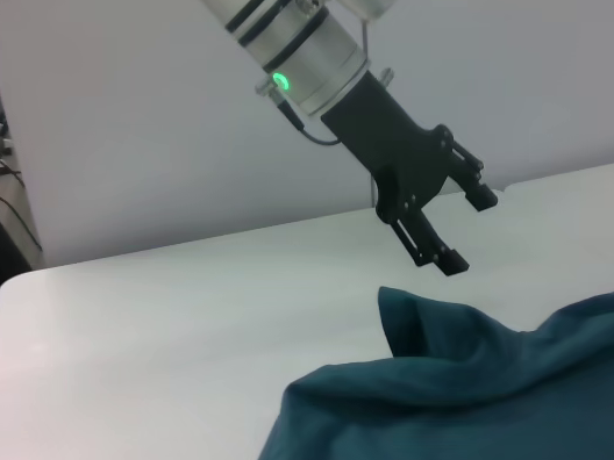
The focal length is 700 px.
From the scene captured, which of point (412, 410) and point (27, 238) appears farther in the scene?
point (27, 238)

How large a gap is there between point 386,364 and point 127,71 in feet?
1.40

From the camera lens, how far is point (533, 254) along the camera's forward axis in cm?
71.3

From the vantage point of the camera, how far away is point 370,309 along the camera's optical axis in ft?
2.13

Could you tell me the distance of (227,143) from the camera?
31.69 inches

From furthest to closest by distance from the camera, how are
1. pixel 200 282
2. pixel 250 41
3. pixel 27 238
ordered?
pixel 27 238
pixel 200 282
pixel 250 41

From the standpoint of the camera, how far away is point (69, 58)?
0.74 metres

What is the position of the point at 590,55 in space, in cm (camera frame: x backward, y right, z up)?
(-84.9, 34.2, 21.1)

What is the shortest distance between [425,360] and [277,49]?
10.05 inches

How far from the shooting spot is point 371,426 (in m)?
0.49

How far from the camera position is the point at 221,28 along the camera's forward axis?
2.459 ft

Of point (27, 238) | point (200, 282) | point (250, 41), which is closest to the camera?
point (250, 41)

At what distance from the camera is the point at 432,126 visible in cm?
84.3

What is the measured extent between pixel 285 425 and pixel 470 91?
1.635 ft

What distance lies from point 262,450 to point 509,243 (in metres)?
0.38

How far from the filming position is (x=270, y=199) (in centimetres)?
84.4

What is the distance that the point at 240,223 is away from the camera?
852mm

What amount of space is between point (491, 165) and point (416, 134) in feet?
1.33

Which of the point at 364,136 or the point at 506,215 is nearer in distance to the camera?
the point at 364,136

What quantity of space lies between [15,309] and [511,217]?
1.766 ft

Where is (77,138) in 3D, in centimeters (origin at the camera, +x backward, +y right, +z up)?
(-77.5, -24.9, 9.9)

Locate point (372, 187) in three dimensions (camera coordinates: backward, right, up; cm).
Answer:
(-86.7, 8.1, 5.3)
